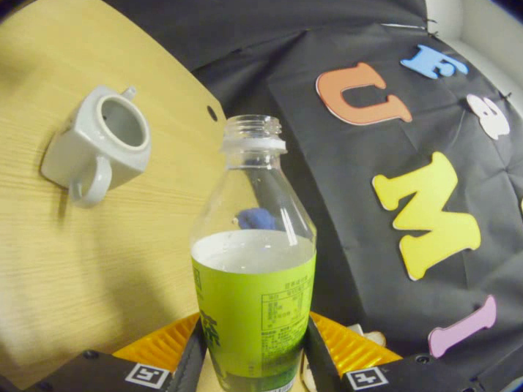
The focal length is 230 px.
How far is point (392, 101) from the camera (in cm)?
64.7
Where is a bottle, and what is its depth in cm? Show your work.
Position in the image: (253, 237)
Edge pixels: (192, 257), (315, 257)
Apparent span = 315 − 192 = 123 px
Actual span ≈ 5.3 cm
Distance = focal length × actual span ÷ apparent span = 230 × 5.3 ÷ 123 = 9.9 cm
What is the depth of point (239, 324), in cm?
9.0
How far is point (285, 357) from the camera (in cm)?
9.9
